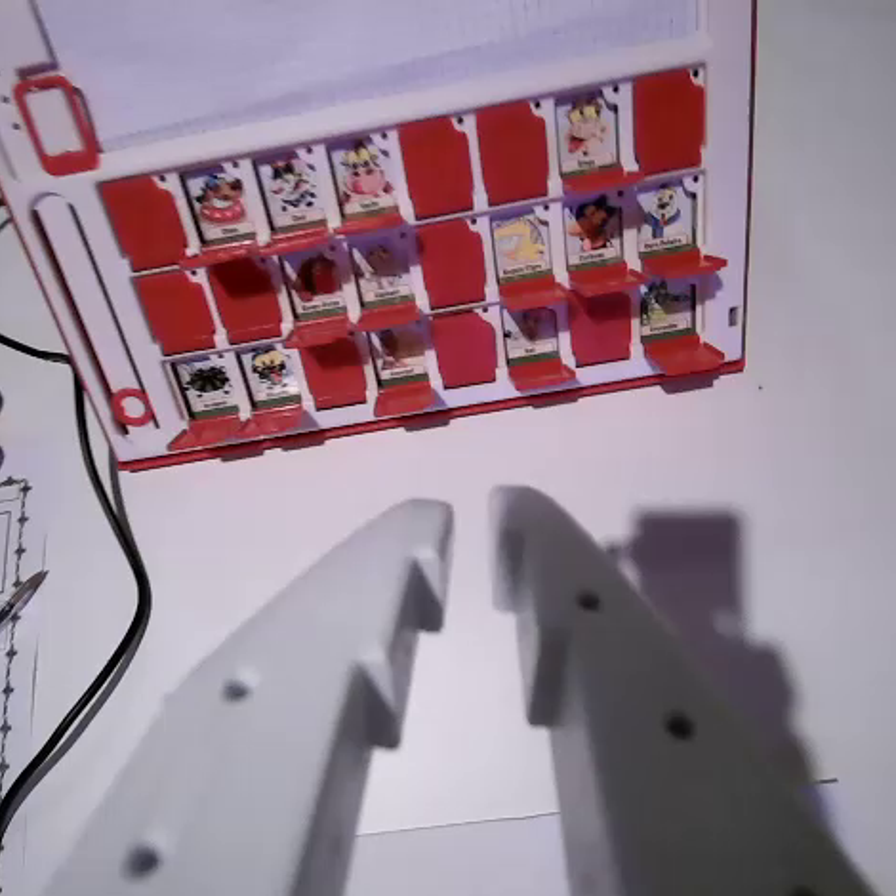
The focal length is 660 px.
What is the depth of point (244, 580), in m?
0.314
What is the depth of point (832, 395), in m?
0.310
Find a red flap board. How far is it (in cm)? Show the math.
Location: (431, 143)
Edge pixels: (405, 172), (470, 161)
Span in pixels = sqrt((470 - 405)**2 + (172 - 161)**2) = 66 px
Physical span ~ 2.8 cm
Distance from the camera = focal length * physical span / span in pixels = 660 * 2.8 / 66 = 28.0 cm
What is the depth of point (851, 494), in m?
0.295
